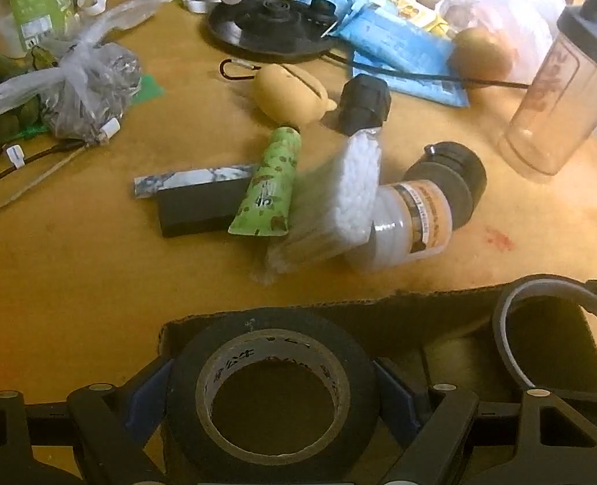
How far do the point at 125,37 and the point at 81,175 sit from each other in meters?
0.198

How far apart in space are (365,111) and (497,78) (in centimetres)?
19.6

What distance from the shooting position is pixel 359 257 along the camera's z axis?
0.249 meters

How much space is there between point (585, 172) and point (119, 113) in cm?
46.7

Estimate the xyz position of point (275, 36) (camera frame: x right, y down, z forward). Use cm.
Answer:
(-2.0, -20.4, 38.7)

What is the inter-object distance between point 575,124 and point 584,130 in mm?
11

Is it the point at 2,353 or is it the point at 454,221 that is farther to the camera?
the point at 454,221

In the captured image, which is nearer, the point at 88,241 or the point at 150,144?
the point at 88,241

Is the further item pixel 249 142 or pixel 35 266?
pixel 249 142

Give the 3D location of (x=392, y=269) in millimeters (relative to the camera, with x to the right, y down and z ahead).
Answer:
(62, 17, 275)

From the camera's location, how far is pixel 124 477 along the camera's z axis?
58 mm

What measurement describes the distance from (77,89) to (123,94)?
0.043 meters

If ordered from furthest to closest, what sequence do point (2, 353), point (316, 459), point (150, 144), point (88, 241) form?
point (150, 144) → point (88, 241) → point (2, 353) → point (316, 459)

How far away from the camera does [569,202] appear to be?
355 mm

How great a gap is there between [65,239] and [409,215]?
21.3 centimetres

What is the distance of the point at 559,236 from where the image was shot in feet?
1.069

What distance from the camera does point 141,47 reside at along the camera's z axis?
0.372 metres

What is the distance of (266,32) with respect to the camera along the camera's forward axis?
1.270ft

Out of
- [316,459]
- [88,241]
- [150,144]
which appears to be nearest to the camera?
[316,459]

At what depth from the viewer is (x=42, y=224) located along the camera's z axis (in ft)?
0.807

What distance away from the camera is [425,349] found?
22.6cm

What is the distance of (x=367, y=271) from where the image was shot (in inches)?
10.03

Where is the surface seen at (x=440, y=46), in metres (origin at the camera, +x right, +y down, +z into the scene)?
(0.150, -0.203, 0.390)
